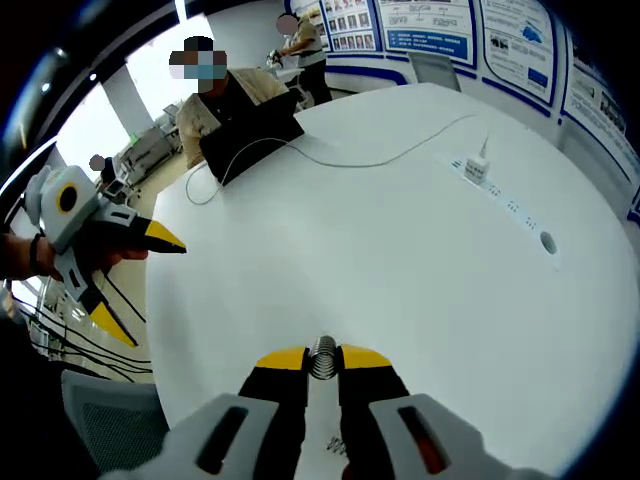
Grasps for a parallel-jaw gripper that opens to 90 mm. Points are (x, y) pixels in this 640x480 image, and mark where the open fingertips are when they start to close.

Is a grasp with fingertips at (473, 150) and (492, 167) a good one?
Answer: Yes

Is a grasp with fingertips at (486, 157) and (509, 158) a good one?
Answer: No

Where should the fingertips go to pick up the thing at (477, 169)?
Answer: [[473, 147], [491, 171]]

